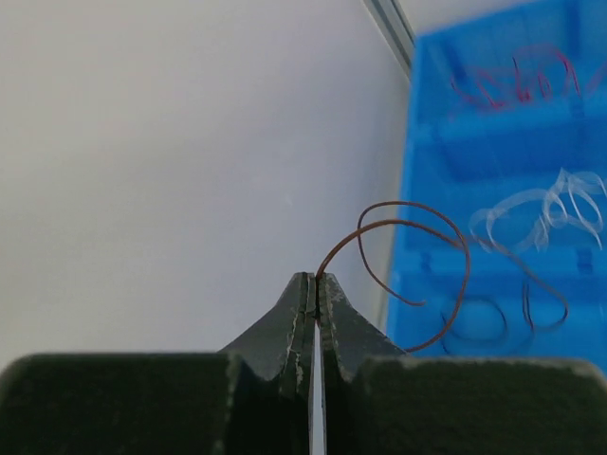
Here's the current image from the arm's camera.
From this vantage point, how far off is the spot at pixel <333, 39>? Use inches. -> 19.3
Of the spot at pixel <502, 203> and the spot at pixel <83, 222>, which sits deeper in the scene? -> spot at pixel <502, 203>
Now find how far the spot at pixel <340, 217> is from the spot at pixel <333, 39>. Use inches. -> 8.5
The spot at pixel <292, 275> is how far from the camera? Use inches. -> 17.4
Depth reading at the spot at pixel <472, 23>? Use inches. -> 18.8
